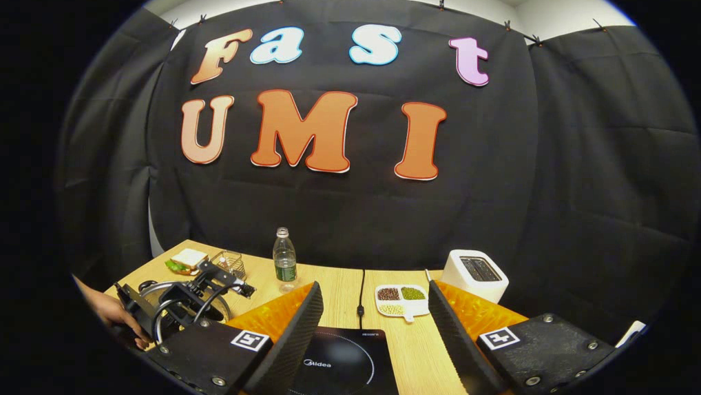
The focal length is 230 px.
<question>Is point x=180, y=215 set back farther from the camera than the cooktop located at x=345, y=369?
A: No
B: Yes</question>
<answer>B</answer>
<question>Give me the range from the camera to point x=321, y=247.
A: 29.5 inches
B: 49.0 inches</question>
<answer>A</answer>
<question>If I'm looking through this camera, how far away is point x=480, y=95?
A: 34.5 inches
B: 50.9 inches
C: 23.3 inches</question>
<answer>C</answer>
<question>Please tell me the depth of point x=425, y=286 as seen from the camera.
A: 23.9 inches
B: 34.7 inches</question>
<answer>A</answer>
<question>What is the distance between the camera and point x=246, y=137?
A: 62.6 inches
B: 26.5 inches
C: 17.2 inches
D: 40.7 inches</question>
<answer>B</answer>
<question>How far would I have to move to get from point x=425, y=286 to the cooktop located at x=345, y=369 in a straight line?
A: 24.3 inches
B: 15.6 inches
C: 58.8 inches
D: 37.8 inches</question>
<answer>B</answer>
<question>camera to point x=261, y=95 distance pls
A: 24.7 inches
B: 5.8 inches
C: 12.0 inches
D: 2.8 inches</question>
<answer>A</answer>
